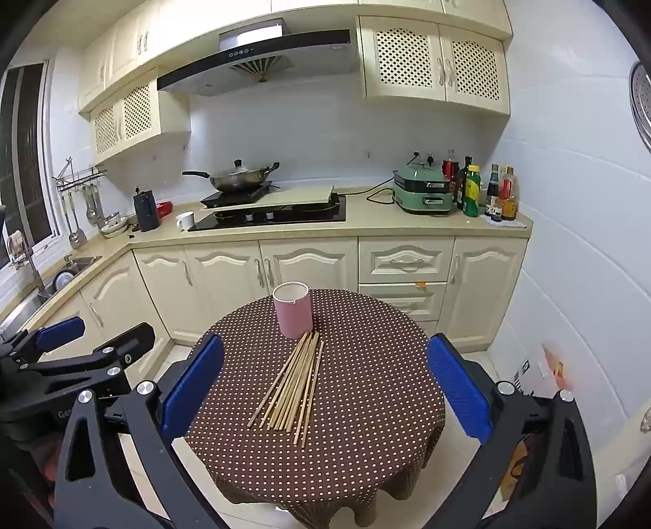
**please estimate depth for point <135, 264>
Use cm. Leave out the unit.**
109.9

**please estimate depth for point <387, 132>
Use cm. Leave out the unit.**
122.4

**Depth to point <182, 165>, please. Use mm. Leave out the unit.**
1389

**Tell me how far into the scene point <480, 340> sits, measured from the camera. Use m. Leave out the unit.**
1.171

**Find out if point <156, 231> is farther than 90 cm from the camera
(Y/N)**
Y

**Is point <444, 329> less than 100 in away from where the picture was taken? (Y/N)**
Y

